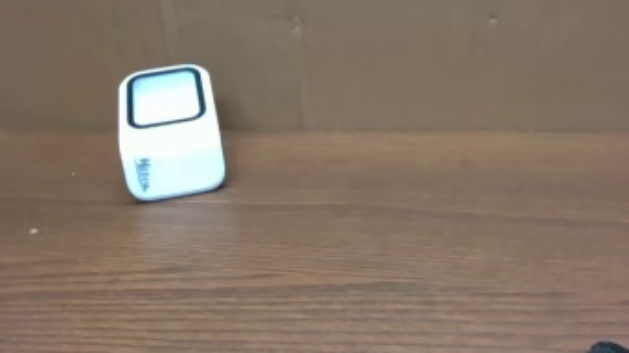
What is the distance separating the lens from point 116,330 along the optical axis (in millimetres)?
388

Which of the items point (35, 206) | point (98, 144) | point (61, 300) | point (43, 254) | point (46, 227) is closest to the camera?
point (61, 300)

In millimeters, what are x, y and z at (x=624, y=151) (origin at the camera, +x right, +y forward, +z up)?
(280, 548, 23)

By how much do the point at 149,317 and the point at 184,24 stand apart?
1.153ft

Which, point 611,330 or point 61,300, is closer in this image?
point 611,330

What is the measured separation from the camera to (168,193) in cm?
53.5

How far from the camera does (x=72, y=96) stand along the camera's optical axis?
0.712 metres

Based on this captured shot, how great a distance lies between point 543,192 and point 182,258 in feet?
0.970

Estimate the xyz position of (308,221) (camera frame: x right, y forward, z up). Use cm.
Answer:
(-0.6, 48.7, -3.6)

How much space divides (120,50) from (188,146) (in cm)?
21.5

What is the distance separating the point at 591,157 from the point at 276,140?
0.305 metres

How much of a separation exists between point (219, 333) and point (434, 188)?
0.231 meters

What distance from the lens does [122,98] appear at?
1.830 ft

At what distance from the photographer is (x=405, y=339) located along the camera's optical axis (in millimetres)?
361

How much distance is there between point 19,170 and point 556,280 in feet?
1.751

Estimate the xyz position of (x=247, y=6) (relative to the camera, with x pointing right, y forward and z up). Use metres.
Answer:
(-0.070, 0.608, 0.176)

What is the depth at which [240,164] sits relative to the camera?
59.5cm

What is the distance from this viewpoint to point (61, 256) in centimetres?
47.0

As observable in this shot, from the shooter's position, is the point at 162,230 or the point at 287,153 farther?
the point at 287,153

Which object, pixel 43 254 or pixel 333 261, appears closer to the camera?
pixel 333 261

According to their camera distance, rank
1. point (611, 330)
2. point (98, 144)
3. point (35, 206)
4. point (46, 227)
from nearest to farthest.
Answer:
point (611, 330), point (46, 227), point (35, 206), point (98, 144)

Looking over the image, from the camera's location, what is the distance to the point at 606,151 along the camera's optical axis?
0.551 metres

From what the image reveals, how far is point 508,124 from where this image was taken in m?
0.606
